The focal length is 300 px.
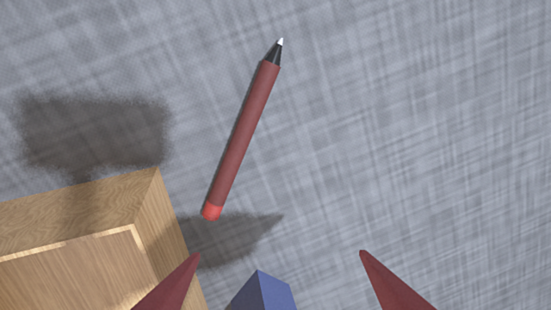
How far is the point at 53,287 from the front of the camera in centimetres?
19.8

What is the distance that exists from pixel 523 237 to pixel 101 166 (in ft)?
1.157

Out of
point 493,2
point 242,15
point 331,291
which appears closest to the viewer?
point 242,15

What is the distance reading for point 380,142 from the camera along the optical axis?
0.696 ft

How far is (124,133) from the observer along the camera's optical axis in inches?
6.92

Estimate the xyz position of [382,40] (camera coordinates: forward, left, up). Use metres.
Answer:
(0.187, -0.066, 0.071)

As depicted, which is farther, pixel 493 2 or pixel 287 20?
pixel 493 2

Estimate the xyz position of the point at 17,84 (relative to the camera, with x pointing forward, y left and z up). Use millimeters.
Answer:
(157, 134, 36)

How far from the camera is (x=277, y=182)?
0.680ft

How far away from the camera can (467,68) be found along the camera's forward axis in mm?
205

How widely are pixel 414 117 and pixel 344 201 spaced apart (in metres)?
0.077

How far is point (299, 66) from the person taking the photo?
0.182 metres

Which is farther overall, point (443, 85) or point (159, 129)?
point (443, 85)

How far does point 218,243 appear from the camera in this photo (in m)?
0.215

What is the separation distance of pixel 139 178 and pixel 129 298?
9.9cm

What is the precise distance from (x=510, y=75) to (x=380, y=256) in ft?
0.542

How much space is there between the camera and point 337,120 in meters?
0.200
